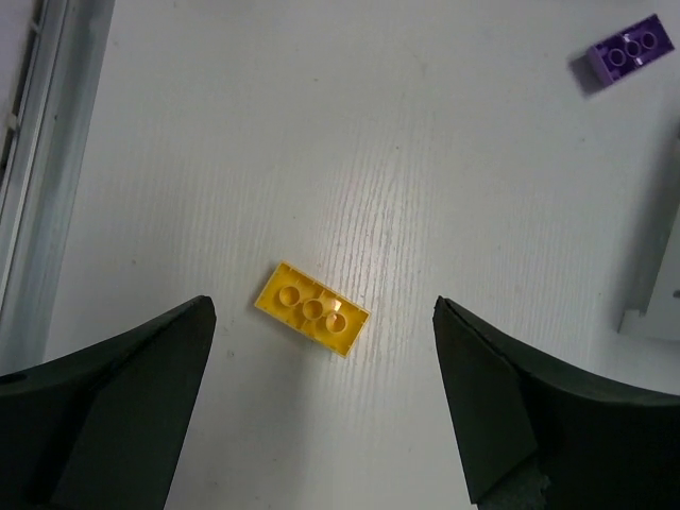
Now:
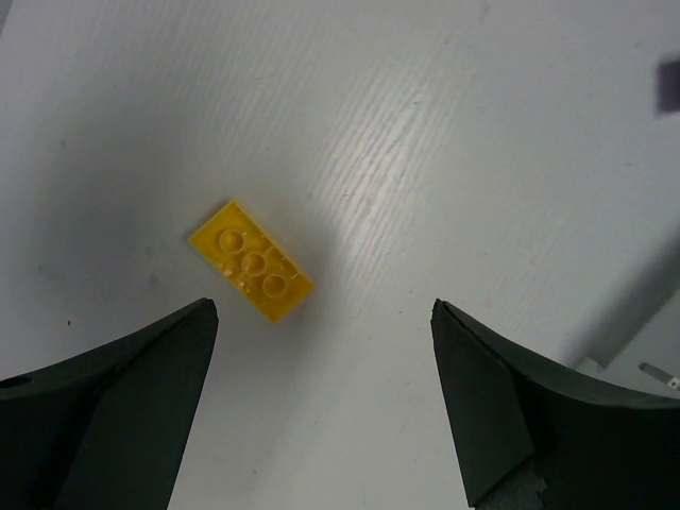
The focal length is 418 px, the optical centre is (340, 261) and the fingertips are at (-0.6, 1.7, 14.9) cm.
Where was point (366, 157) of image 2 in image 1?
[373, 200]
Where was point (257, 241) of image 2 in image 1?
[310, 289]
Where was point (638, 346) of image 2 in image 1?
[664, 278]
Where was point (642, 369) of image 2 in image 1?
[676, 296]
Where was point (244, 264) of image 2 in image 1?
[305, 311]
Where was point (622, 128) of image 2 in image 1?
[564, 114]
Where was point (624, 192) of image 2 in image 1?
[590, 162]
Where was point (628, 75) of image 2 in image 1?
[551, 77]
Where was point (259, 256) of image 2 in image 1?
[316, 301]
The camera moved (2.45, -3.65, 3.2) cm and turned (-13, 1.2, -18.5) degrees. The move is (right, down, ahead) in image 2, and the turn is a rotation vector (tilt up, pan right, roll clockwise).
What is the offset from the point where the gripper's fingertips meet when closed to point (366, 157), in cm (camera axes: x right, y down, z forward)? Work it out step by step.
In image 1: (373, 200)
Lens distortion: small
Without the rotation = (373, 200) rotated by (13, -1.2, 18.5) degrees = (400, 113)
Disparity in y = 113 - 157 = -44 px
Pixels from centre = 113 - 261 = -148 px
Depth = (focal length * move down - pixels from centre * move ahead) / disparity = (418 * (-3.65) - (-148) * 3.2) / (-44) = (-1525.7 - (-473.6)) / (-44) = -1052.1 / (-44) = 23.9 cm
Right of the camera = (x - centre x) * depth / focal length = (366 - 340) * 23.9 / 418 = 1.5 cm
Down from the camera = (y - centre y) * depth / focal length = (157 - 261) * 23.9 / 418 = -5.9 cm
From the fingertips = (right, down, depth) - fingertips = (1.5, -5.9, 23.9) - (-0.6, 1.7, 14.9) = (2.1, -7.6, 9.0) cm
Between the fingers? no
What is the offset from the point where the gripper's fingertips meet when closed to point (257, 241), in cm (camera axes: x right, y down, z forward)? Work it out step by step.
In image 1: (310, 289)
Lens distortion: small
Without the rotation = (310, 289) rotated by (13, -1.2, 18.5) degrees = (309, 183)
Disparity in y = 183 - 241 = -58 px
Pixels from centre = 183 - 261 = -78 px
Depth = (focal length * move down - pixels from centre * move ahead) / disparity = (418 * (-3.65) - (-78) * 3.2) / (-58) = (-1525.7 - (-249.6)) / (-58) = -1276.1 / (-58) = 22.0 cm
Right of the camera = (x - centre x) * depth / focal length = (257 - 340) * 22.0 / 418 = -4.4 cm
Down from the camera = (y - centre y) * depth / focal length = (241 - 261) * 22.0 / 418 = -1.1 cm
From the fingertips = (right, down, depth) - fingertips = (-4.4, -1.1, 22.0) - (-0.6, 1.7, 14.9) = (-3.8, -2.8, 7.1) cm
Between the fingers? no
